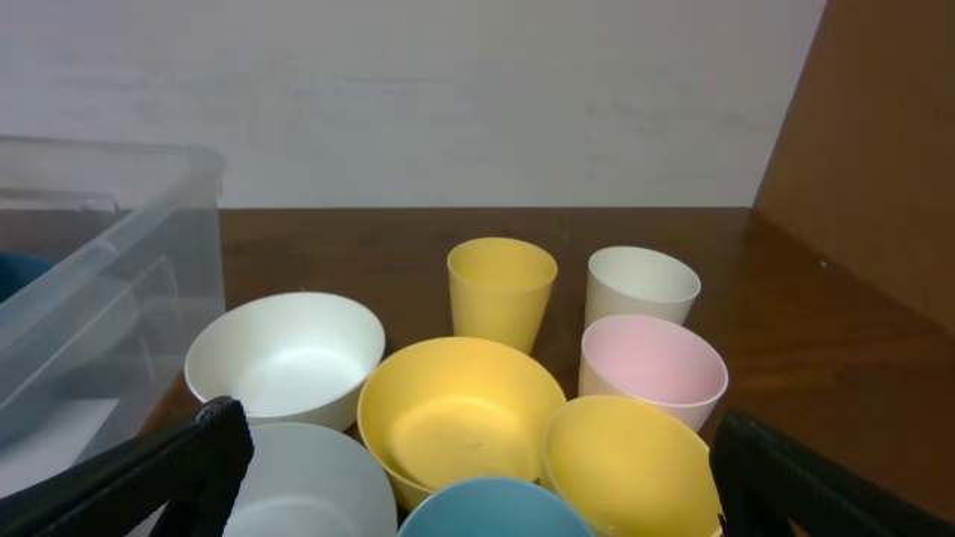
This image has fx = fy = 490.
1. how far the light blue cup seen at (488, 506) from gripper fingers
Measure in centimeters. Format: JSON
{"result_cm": 11.6}
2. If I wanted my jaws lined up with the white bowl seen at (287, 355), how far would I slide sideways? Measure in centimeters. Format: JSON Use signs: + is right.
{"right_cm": -13.8}
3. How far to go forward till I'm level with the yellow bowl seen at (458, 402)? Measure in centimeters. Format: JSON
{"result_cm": 19.2}
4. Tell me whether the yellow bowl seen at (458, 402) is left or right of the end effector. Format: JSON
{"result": "left"}
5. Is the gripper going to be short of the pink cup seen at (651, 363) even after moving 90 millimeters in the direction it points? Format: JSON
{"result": true}
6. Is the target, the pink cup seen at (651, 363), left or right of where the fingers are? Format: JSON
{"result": "right"}
